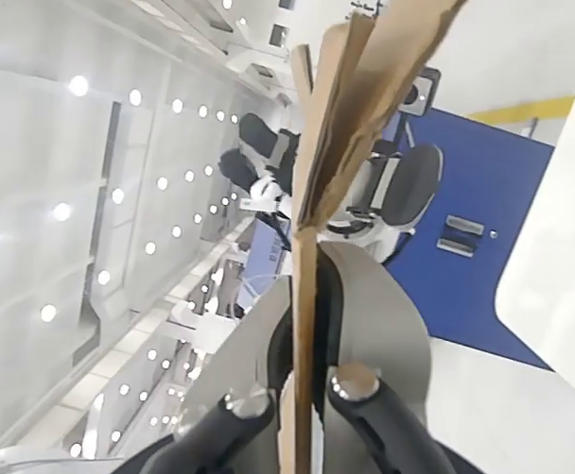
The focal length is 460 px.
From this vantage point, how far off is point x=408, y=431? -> 7.6 centimeters
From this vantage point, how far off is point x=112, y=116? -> 590.9 centimeters
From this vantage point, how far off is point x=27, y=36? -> 443.4 centimeters
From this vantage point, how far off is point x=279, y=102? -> 804.7 centimeters
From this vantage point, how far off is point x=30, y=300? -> 480.2 centimeters
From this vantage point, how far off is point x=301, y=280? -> 10.6 centimeters
